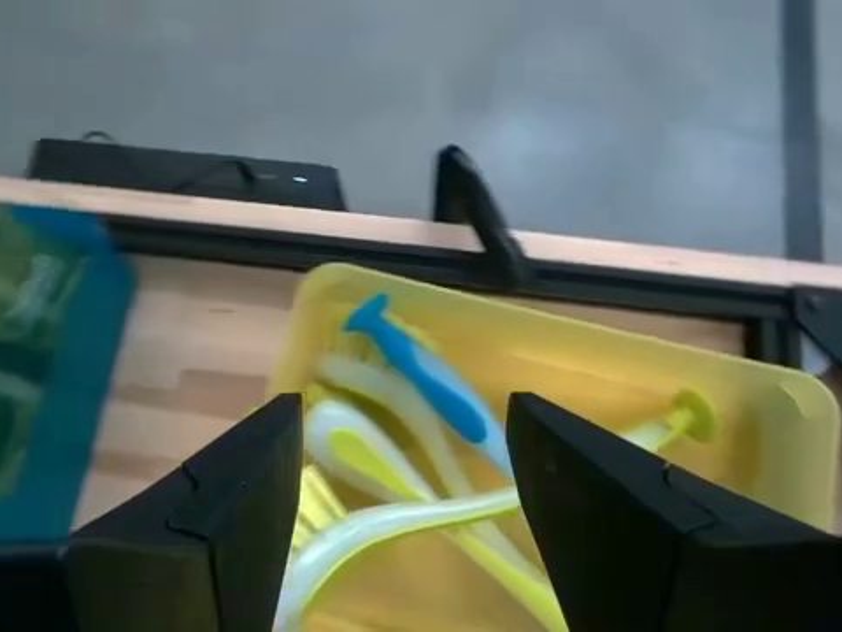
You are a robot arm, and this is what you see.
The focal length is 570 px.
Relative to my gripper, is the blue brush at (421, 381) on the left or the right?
Hmm, right.

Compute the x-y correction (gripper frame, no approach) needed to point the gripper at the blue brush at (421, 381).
Go 2.1 centimetres to the right and 8.0 centimetres down.

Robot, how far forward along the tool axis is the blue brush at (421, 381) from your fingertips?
Something like 16.7 centimetres.

